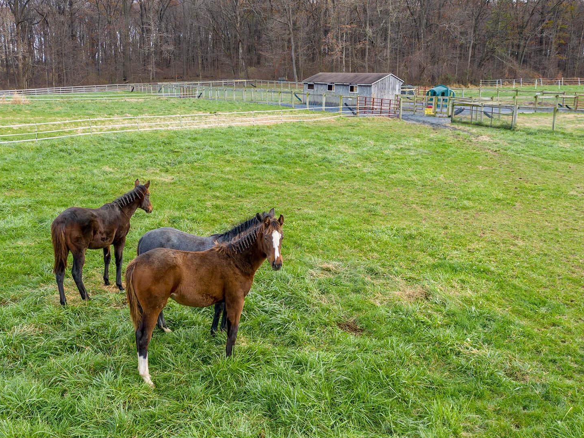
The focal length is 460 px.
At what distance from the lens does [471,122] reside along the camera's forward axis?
83.7ft

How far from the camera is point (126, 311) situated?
5.89m

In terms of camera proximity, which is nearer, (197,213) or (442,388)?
(442,388)

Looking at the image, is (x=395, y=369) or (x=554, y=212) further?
(x=554, y=212)

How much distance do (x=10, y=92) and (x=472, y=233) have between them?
1624 inches

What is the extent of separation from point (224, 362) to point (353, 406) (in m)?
1.37

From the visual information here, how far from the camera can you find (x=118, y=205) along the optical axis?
22.3 feet

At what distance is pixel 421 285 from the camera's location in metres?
7.42

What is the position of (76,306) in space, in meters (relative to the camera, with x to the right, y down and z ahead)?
(-2.85, 1.16, 5.92)

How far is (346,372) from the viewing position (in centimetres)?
496

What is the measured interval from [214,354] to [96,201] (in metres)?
6.91

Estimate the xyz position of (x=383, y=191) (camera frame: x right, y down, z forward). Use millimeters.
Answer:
(2496, -770, 13047)

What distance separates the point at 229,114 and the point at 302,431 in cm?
2188

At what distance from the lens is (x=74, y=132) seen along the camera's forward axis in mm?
18853

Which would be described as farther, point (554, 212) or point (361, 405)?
point (554, 212)

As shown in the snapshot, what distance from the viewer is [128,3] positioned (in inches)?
2523

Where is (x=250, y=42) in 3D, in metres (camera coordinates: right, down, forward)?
(-6.36, -26.51, 69.07)

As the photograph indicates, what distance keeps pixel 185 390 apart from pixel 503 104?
25388 millimetres

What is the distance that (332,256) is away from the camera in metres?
8.39

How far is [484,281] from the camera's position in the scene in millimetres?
7673

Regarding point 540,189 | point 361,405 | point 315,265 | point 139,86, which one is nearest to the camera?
point 361,405

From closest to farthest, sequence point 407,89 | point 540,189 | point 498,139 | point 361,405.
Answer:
1. point 361,405
2. point 540,189
3. point 498,139
4. point 407,89

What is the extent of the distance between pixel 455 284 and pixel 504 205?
541 centimetres
